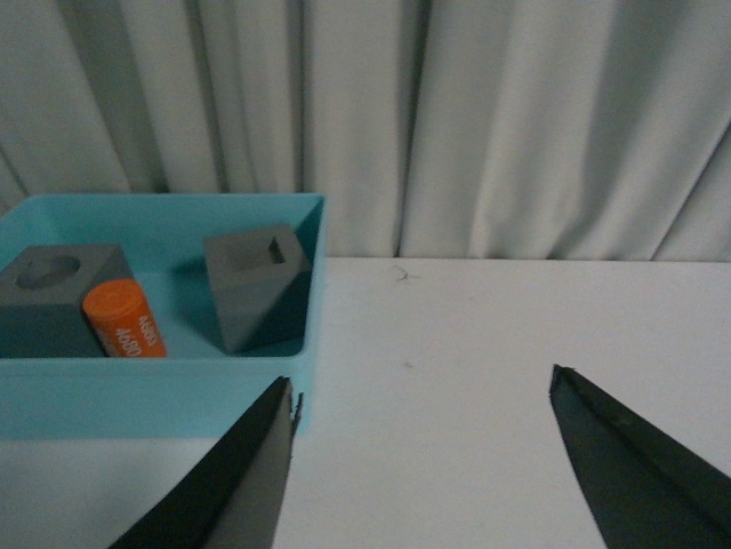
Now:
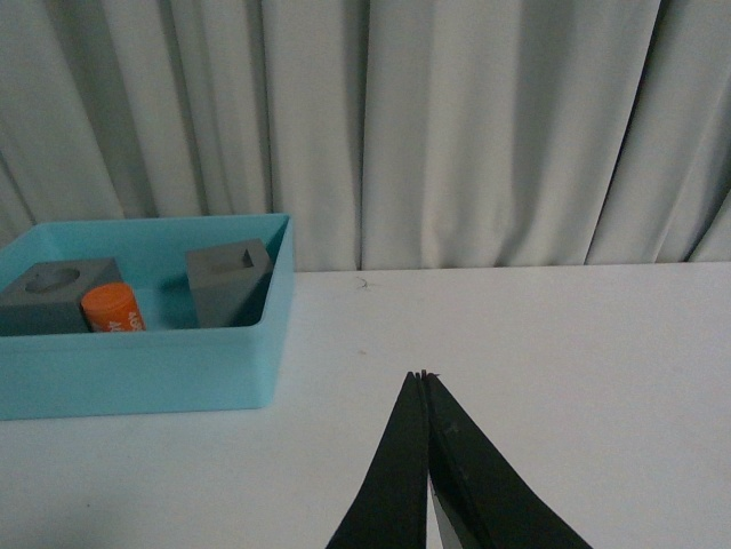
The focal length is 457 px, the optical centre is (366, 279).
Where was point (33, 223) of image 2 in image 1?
[24, 195]
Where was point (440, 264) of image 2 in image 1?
[488, 254]
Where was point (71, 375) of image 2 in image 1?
[74, 400]
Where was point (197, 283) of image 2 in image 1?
[218, 283]
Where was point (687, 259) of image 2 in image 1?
out of view
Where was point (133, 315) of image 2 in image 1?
[144, 319]
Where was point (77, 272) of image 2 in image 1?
[76, 262]
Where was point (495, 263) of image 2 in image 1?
[550, 254]
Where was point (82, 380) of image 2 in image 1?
[87, 405]
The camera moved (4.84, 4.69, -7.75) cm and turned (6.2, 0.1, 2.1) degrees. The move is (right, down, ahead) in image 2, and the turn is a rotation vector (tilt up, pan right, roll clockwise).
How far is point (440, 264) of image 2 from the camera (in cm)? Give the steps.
Same point in image 1: (488, 254)
Lens distortion: small
With the camera's turn undone = (488, 254) rotated by (-6.2, -0.1, -2.1) degrees = (487, 299)
Shift in x = 487 - 440 = 47 px
Pixels from centre = 487 - 366 = 121 px
Depth = (focal length * move right - pixels from centre * move ahead) / shift = (457 * 4.84 - 121 * (-7.75)) / 47 = (2211.88 - (-937.75)) / 47 = 3149.63 / 47 = 67.0 cm
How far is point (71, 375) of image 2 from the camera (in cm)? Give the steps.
Same point in image 1: (74, 400)
Lens distortion: small
With the camera's turn undone = (74, 400) rotated by (-6.2, -0.1, -2.1) degrees = (68, 466)
Shift in y = 466 - 375 = 91 px
Pixels from centre = 466 - 279 = 187 px
Depth = (focal length * move down - pixels from centre * move ahead) / shift = (457 * 4.69 - 187 * (-7.75)) / 91 = (2143.33 - (-1449.25)) / 91 = 3592.58 / 91 = 39.5 cm
